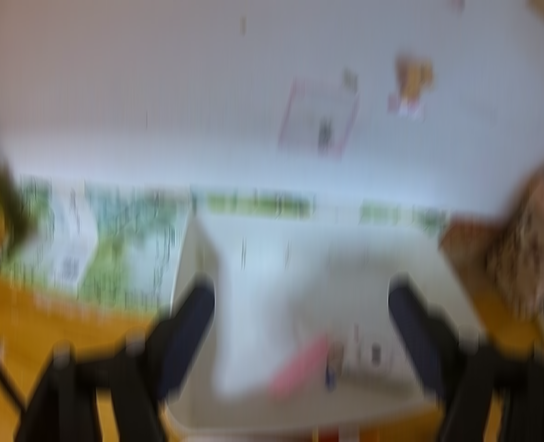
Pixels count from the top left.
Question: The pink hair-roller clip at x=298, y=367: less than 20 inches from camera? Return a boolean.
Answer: True

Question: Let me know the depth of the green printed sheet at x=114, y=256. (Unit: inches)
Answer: 14.0 inches.

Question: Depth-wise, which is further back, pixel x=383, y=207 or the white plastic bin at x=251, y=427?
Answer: Pixel x=383, y=207.

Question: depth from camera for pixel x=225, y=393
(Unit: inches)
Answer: 9.6 inches.

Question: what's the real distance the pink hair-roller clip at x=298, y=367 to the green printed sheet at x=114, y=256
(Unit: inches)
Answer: 11.2 inches.

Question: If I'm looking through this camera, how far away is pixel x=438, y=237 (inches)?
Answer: 15.3 inches.

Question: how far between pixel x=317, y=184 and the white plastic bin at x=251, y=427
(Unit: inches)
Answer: 10.9 inches.

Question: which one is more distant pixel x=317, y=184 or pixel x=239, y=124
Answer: Pixel x=317, y=184.

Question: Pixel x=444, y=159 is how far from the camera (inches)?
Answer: 12.0 inches.

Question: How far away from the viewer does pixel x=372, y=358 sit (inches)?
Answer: 10.4 inches.

